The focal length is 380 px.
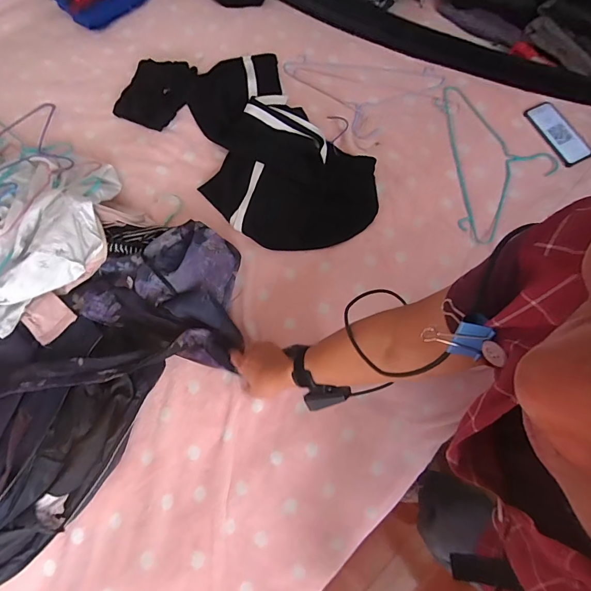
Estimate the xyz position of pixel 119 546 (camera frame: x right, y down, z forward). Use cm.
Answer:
(-28.1, 40.2, 60.5)

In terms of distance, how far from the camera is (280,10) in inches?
40.46

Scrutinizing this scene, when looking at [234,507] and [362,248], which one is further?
[362,248]

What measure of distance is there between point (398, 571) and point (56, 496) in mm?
993

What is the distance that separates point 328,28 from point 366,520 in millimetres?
1151

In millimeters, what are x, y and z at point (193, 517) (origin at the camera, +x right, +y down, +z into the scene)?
(-170, 371, 632)

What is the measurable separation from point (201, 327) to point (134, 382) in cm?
15.0

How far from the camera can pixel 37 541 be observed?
0.581 metres

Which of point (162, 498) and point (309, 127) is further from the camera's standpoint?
point (309, 127)

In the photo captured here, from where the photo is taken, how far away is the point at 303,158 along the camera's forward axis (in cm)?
81.6

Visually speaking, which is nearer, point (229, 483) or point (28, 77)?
point (229, 483)

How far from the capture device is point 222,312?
0.699 metres

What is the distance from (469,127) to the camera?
88.3 cm

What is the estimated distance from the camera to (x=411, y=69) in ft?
3.016

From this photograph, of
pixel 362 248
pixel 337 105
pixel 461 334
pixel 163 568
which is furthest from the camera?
pixel 337 105

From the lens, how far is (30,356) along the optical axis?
2.173ft

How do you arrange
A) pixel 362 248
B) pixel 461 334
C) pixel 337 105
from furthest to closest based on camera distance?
pixel 337 105, pixel 362 248, pixel 461 334

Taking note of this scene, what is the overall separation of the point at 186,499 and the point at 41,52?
3.807 ft

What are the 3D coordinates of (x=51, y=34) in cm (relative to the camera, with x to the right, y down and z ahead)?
(-67.3, -71.8, 104.3)

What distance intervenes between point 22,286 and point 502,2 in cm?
121.9

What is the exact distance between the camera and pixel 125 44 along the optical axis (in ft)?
3.346

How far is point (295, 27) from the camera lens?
101.2 cm

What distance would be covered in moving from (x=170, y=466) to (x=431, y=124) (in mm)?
912
